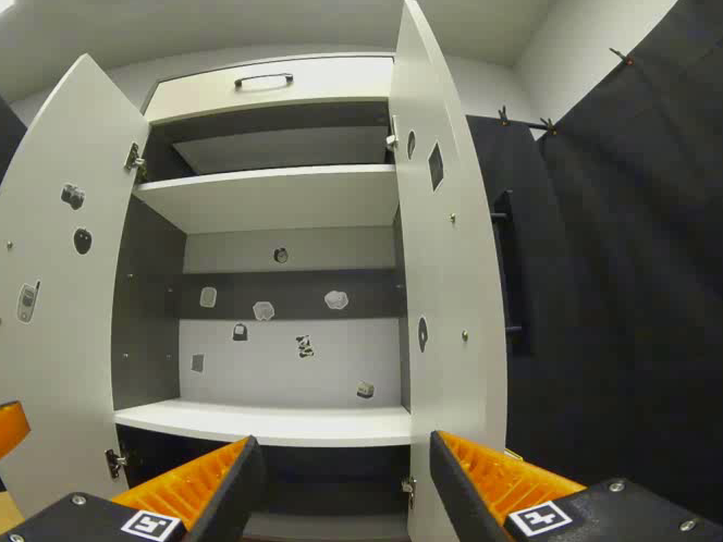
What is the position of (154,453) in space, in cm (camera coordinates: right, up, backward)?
(-39.5, -40.3, -49.5)

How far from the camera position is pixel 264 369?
71.5 centimetres

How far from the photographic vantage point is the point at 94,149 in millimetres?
389

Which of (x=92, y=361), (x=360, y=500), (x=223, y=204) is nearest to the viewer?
(x=92, y=361)

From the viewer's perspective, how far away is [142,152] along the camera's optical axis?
1.750ft

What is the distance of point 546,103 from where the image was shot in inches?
63.02

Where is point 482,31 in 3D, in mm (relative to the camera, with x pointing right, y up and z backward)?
(797, 1707, -1586)

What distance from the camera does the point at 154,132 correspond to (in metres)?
0.566

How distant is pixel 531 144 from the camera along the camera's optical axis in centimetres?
108.8

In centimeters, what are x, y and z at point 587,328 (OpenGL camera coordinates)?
(68.4, -19.1, -87.5)

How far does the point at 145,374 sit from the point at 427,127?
0.670 metres

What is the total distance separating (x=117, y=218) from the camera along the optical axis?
1.560 ft

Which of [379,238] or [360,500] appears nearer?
[360,500]

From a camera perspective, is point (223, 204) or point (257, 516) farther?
point (223, 204)

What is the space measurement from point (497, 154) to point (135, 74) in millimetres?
2230

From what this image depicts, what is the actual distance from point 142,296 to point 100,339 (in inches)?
6.34

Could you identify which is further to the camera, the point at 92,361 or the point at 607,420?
the point at 607,420

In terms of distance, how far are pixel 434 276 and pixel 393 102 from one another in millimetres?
384

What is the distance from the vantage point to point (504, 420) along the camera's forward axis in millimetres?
187

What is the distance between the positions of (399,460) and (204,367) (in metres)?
0.491

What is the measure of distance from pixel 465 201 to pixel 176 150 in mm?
713

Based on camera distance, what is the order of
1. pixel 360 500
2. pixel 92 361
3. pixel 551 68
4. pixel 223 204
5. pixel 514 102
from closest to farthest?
pixel 92 361, pixel 360 500, pixel 223 204, pixel 551 68, pixel 514 102

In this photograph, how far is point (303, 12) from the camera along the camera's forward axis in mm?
1447
